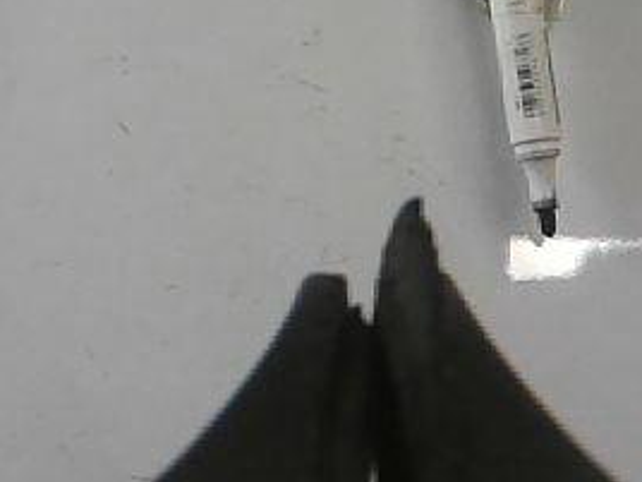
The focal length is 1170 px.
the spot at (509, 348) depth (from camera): 33.4 cm
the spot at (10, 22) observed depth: 36.1 cm
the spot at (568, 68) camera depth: 34.0 cm
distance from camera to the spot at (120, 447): 34.3 cm
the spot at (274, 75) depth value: 35.1 cm
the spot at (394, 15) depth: 34.9 cm
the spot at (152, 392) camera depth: 34.4 cm
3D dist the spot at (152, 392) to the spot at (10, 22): 12.0 cm
